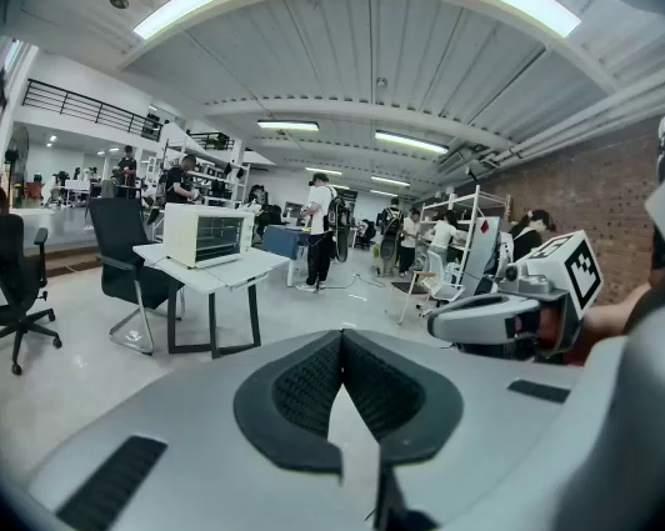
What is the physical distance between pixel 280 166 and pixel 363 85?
3.828 metres

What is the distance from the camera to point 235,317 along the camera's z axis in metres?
1.701

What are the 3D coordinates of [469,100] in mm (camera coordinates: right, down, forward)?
(1705, -2013, 1466)

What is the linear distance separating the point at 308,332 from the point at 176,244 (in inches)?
53.21

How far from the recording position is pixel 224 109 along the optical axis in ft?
8.390

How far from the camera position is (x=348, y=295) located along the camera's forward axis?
276.9 cm

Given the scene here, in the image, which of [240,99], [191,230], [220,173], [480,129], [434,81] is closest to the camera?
[191,230]

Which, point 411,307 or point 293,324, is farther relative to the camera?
point 411,307

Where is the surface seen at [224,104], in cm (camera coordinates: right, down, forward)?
(-210.3, -295.4, 252.1)

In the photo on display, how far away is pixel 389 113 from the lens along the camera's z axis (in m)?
2.153

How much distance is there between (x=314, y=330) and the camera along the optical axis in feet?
5.991

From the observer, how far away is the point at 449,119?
1996 millimetres

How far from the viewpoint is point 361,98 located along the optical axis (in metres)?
2.066

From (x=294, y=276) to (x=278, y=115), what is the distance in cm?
301.9

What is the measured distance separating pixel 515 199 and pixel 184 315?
14.629ft

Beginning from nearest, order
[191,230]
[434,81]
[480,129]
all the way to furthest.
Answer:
[191,230] < [434,81] < [480,129]

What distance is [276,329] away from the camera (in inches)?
67.27

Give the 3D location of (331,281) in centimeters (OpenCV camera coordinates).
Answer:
(-1.2, 27.6, 318.9)

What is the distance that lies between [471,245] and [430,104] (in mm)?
2135

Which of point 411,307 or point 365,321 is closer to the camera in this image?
point 365,321

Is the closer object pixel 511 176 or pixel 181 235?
pixel 181 235

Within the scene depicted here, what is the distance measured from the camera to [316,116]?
111.34 inches

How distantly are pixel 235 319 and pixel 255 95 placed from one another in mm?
3407
